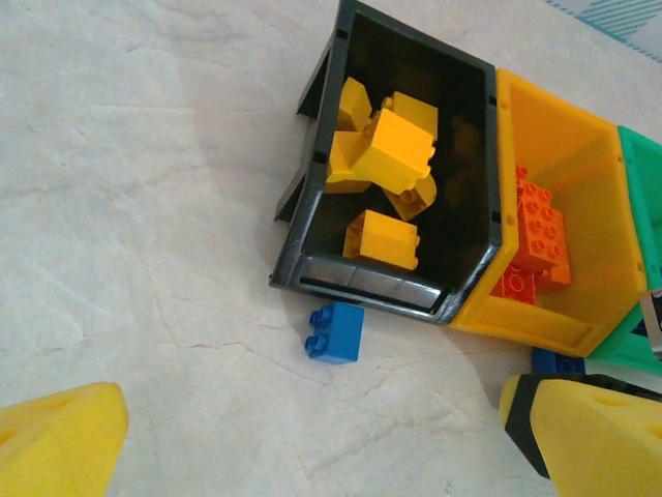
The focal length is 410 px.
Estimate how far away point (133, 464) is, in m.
0.20
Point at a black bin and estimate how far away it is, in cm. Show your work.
Position in the image: (373, 49)
Endpoints: (370, 305), (431, 37)
Apparent span = sqrt((431 - 370)^2 + (305 - 37)^2) = 275 px
True span ≈ 18.3 cm
Depth = focal length * true span / apparent span = 410 * 18.3 / 275 = 27.3 cm
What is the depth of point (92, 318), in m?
0.22
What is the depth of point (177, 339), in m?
0.23
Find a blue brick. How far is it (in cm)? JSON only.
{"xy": [334, 344], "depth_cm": 23.0}
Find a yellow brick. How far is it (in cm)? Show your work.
Position in the image: (419, 113)
Endpoints: (392, 96), (436, 125)
Apparent span = sqrt((436 - 392)^2 + (125 - 96)^2) = 53 px
True span ≈ 4.0 cm
Depth = focal length * true span / apparent span = 410 * 4.0 / 53 = 30.9 cm
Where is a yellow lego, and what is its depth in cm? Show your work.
Position in the image: (378, 237)
Endpoints: (347, 231), (417, 245)
Apparent span = sqrt((417 - 347)^2 + (245 - 231)^2) = 71 px
True span ≈ 4.8 cm
Depth = focal length * true span / apparent span = 410 * 4.8 / 71 = 27.7 cm
